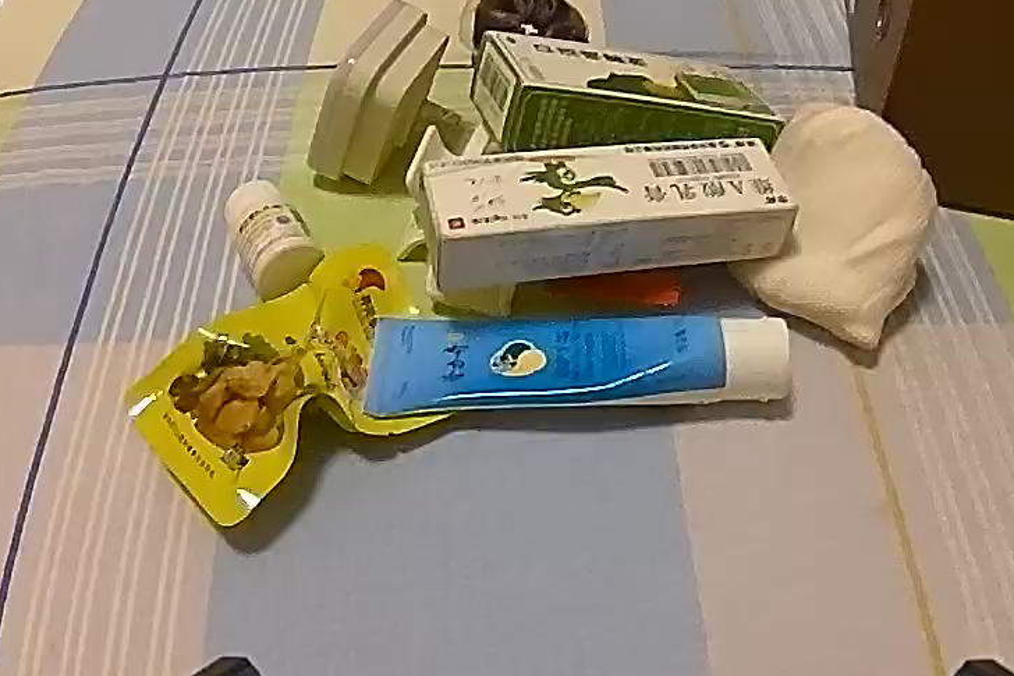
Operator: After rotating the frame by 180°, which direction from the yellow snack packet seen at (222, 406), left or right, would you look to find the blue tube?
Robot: left
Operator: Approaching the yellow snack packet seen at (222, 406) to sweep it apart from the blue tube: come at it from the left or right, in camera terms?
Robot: right
